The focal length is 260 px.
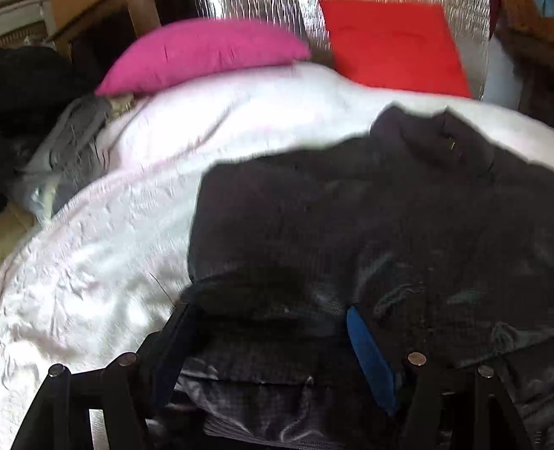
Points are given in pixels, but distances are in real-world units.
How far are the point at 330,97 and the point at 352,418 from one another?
0.432m

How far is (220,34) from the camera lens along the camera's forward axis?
32.8cm

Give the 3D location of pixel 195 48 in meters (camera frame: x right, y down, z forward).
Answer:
(-0.130, -0.289, 0.339)

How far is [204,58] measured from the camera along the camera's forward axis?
1.188 feet

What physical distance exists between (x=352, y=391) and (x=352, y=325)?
0.091 feet

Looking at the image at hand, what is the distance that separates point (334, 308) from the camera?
0.373 feet

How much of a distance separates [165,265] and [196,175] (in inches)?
5.72

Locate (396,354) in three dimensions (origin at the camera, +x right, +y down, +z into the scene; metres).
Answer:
(0.040, 0.042, 0.072)

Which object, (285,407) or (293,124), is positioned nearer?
(285,407)

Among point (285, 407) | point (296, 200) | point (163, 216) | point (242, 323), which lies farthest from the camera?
point (163, 216)

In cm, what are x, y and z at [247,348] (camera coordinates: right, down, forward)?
(-1.2, 5.2, 10.1)

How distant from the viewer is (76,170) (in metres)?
0.361

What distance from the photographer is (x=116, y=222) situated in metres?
0.272

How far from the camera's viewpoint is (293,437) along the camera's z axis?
0.076 m

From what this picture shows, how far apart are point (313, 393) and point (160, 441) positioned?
0.281ft

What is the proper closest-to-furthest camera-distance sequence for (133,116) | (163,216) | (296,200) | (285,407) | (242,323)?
(285,407) < (242,323) < (296,200) < (163,216) < (133,116)

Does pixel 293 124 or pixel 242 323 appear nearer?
pixel 242 323

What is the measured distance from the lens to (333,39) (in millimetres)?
555

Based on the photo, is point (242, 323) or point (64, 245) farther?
point (64, 245)

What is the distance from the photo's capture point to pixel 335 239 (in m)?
0.146

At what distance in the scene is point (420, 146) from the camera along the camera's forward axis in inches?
9.33

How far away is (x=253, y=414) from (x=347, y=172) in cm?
19.7

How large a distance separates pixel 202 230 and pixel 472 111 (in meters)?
0.532
